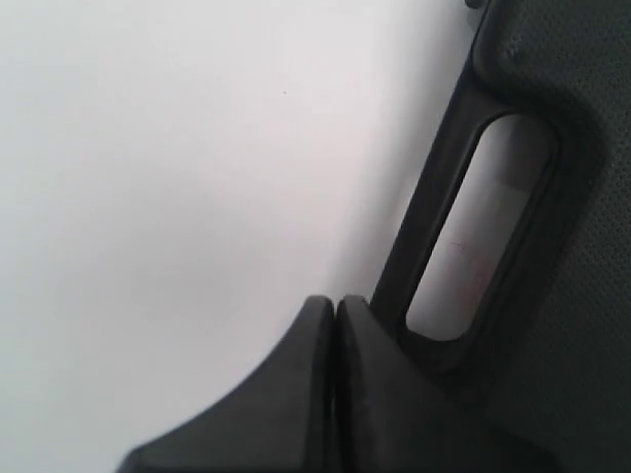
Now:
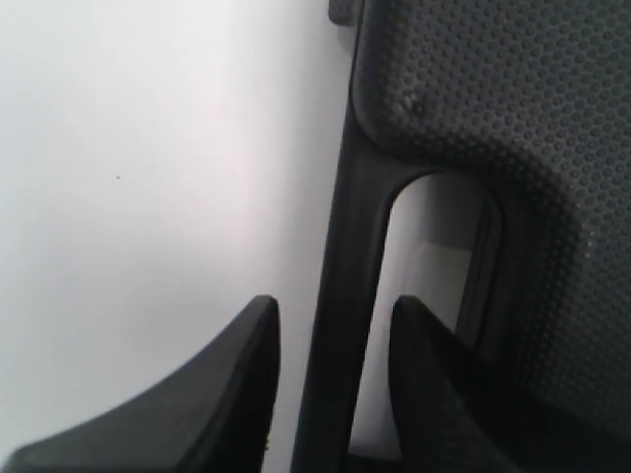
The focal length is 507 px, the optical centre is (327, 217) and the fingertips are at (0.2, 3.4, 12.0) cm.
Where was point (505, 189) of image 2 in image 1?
[565, 126]
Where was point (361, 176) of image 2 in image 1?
[465, 106]
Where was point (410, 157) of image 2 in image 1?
[504, 92]
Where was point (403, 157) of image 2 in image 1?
[499, 93]
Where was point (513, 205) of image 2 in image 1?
[568, 139]
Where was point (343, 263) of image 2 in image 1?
[437, 167]
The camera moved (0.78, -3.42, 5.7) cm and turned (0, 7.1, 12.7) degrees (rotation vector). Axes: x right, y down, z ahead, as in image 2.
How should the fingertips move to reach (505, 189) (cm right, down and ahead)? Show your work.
Match in image 1: (565, 126)
Lens distortion: small
Corrected for the turn = (565, 126) rotated by (0, -7.1, -12.7) degrees = (469, 89)
Parallax in y = 89 - 189 = -100 px
Pixels from centre = 89 - 217 = -128 px
Depth = (focal length · move down - pixels from centre · move ahead) / parallax = (507 · (-3.42) - (-128) · 5.7) / (-100) = (-1733.94 - (-729.6)) / (-100) = -1004.34 / (-100) = 10.0 cm
Right of the camera = (x - centre x) · depth / focal length = (505 - 327) · 10.0 / 507 = 3.5 cm
Down from the camera = (y - centre y) · depth / focal length = (189 - 217) · 10.0 / 507 = -0.6 cm
Offset = (right, down, depth) - fingertips = (3.5, -0.6, 10.0) - (0.2, 3.4, 12.0) = (3.3, -4.0, -2.0) cm
Between the fingers? no
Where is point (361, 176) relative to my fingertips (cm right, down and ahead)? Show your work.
Match in image 1: (465, 106)
Lens distortion: small
Corrected for the turn = (465, 106) rotated by (0, -7.1, -12.7) degrees = (373, 88)
Parallax in y = 88 - 176 = -88 px
Pixels from centre = 88 - 217 = -129 px
Depth = (focal length · move down - pixels from centre · move ahead) / parallax = (507 · (-3.42) - (-129) · 5.7) / (-88) = (-1733.94 - (-735.3)) / (-88) = -998.64 / (-88) = 11.3 cm
Right of the camera = (x - centre x) · depth / focal length = (361 - 327) · 11.3 / 507 = 0.8 cm
Down from the camera = (y - centre y) · depth / focal length = (176 - 217) · 11.3 / 507 = -0.9 cm
Offset = (right, down, depth) - fingertips = (0.8, -0.9, 11.3) - (0.2, 3.4, 12.0) = (0.6, -4.3, -0.7) cm
Between the fingers? no
